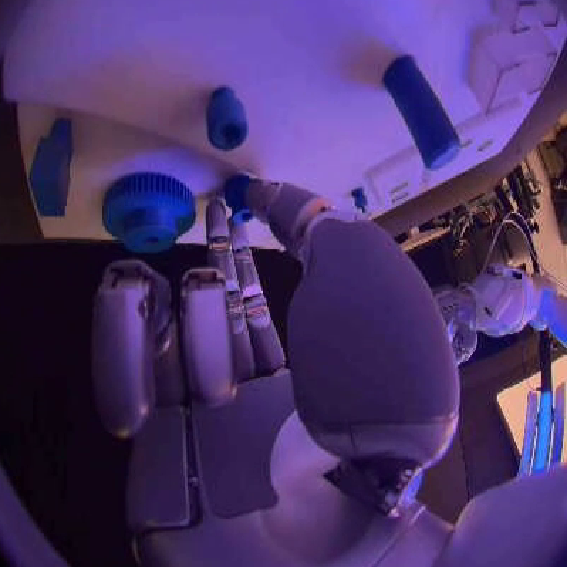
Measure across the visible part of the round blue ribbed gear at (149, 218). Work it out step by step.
Actual span ≈ 4.0 cm
Edge pixels: (149, 172), (149, 252)
Span in the image = 252 - 172 = 80 px
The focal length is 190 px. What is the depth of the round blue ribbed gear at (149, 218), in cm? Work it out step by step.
Depth = focal length · actual span / span in the image = 190 · 4.0 / 80 = 9.5 cm
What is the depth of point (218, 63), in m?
0.047
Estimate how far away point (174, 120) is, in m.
0.059
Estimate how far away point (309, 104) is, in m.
0.077
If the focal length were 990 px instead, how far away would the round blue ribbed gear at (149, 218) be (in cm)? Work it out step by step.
Depth = focal length · actual span / span in the image = 990 · 4.0 / 80 = 49.5 cm
